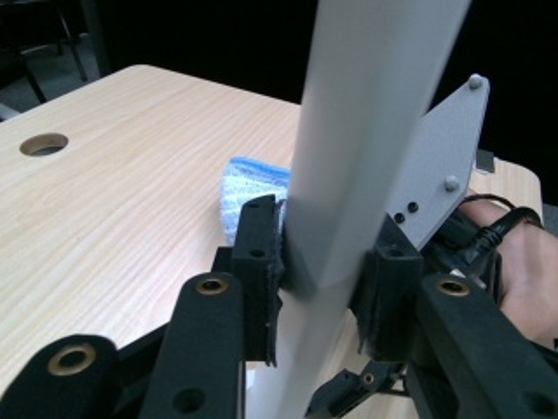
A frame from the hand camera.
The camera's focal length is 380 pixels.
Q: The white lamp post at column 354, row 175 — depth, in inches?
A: 2.8 in.
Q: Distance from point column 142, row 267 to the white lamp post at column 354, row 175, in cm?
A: 26.6 cm.
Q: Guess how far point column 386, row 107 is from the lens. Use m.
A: 0.064 m.
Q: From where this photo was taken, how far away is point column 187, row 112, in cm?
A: 50.2 cm.
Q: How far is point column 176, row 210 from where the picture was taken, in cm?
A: 35.5 cm.
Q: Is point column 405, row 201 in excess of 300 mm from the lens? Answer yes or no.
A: No.
